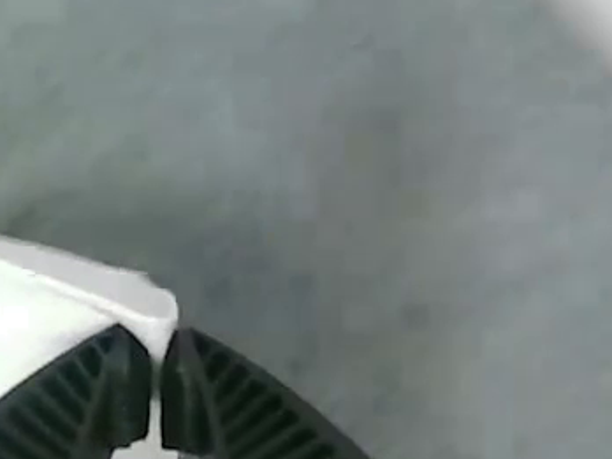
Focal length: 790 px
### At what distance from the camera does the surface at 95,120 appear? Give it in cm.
approximately 20.2 cm

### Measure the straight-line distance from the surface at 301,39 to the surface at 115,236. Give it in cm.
approximately 8.0 cm

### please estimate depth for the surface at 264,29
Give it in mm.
approximately 225 mm

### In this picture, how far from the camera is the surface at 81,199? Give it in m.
approximately 0.200 m

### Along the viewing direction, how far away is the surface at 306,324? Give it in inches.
approximately 9.0 in

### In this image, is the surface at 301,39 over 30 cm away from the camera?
no

